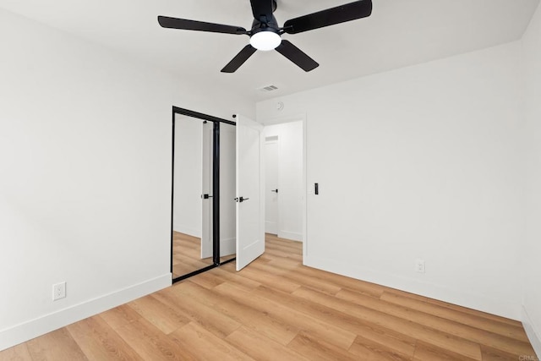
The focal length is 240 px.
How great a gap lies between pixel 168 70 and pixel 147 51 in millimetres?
403

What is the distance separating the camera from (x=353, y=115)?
3.18 meters

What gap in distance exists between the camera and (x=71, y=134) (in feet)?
7.09

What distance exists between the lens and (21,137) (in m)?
1.91

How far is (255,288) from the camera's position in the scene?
9.25ft

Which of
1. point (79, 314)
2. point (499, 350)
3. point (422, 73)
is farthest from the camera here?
point (422, 73)

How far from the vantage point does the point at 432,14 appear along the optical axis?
1896 mm

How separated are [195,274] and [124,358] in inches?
58.3

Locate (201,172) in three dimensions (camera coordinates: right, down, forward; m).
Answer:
(-1.09, -0.12, 3.79)

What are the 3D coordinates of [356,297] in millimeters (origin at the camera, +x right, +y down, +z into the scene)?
(945, 1285, 2646)

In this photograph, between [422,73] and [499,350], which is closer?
[499,350]

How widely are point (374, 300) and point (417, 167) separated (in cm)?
154

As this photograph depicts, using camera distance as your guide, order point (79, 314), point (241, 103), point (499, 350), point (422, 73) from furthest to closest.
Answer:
point (241, 103), point (422, 73), point (79, 314), point (499, 350)

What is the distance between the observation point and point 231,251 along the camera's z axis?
3.94 metres

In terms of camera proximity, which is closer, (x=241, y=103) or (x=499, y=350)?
(x=499, y=350)

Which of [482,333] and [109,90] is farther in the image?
[109,90]

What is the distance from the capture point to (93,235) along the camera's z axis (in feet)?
7.50

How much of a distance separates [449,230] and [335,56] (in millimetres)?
2214

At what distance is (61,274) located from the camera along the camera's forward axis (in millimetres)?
2102

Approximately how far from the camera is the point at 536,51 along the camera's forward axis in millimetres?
1882

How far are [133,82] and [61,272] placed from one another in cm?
195

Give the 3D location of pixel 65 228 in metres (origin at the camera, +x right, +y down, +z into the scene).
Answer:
(-1.81, 0.43, 2.12)

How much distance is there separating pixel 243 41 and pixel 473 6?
184 cm
